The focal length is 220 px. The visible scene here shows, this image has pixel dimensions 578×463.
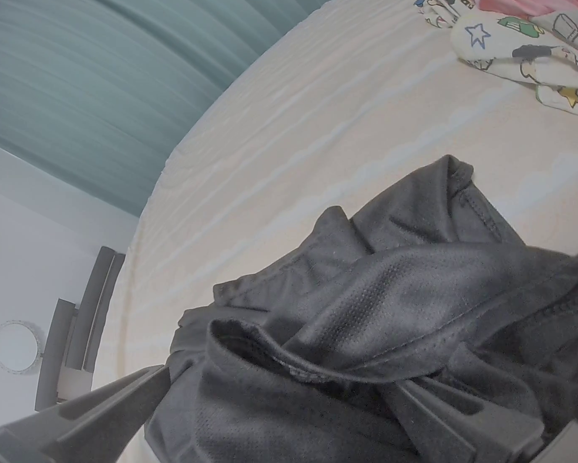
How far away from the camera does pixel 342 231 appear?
0.128 metres

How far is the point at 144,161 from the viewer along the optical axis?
5.320 feet

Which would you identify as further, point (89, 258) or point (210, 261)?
point (89, 258)

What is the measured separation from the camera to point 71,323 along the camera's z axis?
1.207 m

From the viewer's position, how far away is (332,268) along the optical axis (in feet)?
0.410

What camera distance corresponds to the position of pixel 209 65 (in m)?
1.135

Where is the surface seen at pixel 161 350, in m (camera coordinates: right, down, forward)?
(-0.176, 0.163, 0.243)

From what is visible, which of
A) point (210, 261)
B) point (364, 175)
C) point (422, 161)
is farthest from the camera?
point (210, 261)

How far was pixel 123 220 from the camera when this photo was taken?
1948 millimetres

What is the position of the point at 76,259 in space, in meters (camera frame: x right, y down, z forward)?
(-2.065, 0.213, 1.516)

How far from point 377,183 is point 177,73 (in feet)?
5.185

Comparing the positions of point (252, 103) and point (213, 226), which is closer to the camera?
point (213, 226)

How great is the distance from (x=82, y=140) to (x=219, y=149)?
6.128 ft

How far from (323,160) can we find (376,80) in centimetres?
11.9

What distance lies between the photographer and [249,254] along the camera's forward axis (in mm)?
209

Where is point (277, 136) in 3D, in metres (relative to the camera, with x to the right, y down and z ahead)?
(-0.014, -0.132, 0.294)

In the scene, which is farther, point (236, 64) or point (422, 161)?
point (236, 64)

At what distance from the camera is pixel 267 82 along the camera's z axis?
49.7 centimetres

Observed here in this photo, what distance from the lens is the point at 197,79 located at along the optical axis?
3.905 ft

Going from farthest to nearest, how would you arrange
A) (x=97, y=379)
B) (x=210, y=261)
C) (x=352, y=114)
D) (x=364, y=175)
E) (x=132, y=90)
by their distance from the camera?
(x=132, y=90) > (x=97, y=379) > (x=210, y=261) > (x=352, y=114) > (x=364, y=175)

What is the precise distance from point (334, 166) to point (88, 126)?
2080mm

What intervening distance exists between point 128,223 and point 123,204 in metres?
0.214

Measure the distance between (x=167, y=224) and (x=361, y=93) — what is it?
1.567ft
